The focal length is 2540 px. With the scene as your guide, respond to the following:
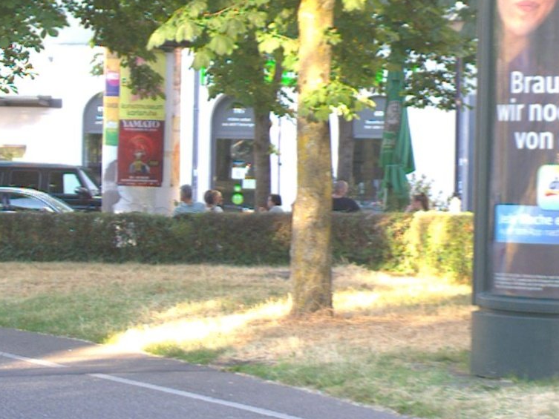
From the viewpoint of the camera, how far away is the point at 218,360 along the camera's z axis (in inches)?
784

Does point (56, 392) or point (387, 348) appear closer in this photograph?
point (56, 392)

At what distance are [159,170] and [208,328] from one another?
70.7 feet

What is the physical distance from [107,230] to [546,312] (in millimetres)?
20304

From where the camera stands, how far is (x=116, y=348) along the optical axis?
21.6 m

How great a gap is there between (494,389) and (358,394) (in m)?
0.90

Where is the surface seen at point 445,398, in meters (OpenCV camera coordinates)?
(1.06, 1.20, 16.24)

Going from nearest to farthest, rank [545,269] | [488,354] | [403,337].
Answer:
1. [545,269]
2. [488,354]
3. [403,337]

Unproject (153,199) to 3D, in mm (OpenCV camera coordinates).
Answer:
(-2177, -180, 43767)

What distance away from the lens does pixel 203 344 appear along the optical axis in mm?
20799

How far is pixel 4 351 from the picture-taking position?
21402 mm

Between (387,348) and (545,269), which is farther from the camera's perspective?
(387,348)

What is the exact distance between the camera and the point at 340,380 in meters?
17.7

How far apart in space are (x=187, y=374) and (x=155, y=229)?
17.6 meters

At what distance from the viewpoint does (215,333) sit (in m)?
21.8

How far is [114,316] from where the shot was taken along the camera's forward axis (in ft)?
78.8

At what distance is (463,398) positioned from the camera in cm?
1613

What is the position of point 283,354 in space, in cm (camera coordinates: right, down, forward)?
(4, 114, 2006)

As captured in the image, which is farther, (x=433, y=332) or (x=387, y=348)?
(x=433, y=332)

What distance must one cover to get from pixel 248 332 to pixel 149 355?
1.25 meters

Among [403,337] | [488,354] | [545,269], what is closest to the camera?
[545,269]

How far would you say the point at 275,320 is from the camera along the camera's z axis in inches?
884

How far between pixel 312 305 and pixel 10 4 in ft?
19.9
